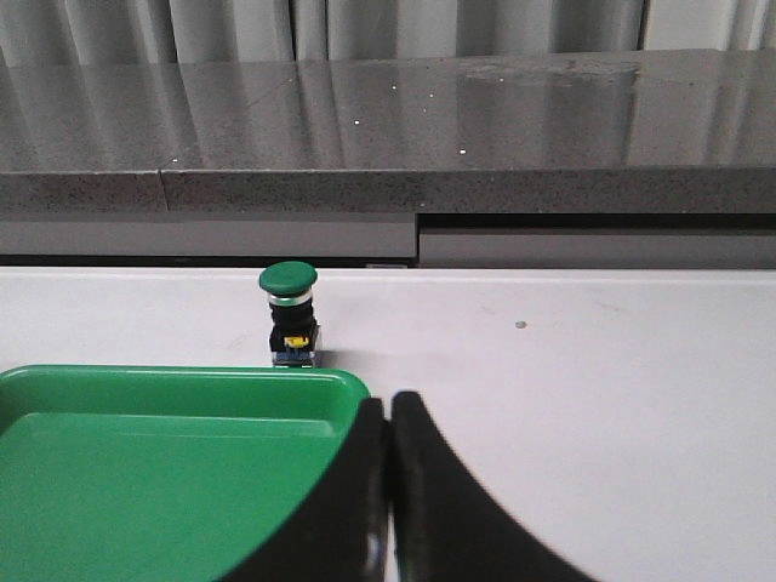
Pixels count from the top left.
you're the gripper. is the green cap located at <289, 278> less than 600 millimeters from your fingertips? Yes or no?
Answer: Yes.
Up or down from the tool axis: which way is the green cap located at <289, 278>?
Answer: Down.
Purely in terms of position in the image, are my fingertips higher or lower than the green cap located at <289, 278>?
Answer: Lower.
